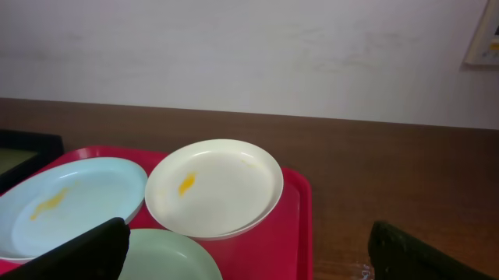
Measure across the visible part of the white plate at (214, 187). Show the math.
Physical span ≈ 18.4 cm
Edges: (146, 189), (281, 189)
Apparent span = 281 - 146 = 135 px
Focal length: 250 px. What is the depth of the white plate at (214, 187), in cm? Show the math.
Distance = focal length · physical span / apparent span = 250 · 18.4 / 135 = 34.1 cm
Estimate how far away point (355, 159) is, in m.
0.462
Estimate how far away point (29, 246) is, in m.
0.284
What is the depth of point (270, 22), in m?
0.539
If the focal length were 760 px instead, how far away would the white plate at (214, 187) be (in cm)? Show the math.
Distance = focal length · physical span / apparent span = 760 · 18.4 / 135 = 103.6 cm
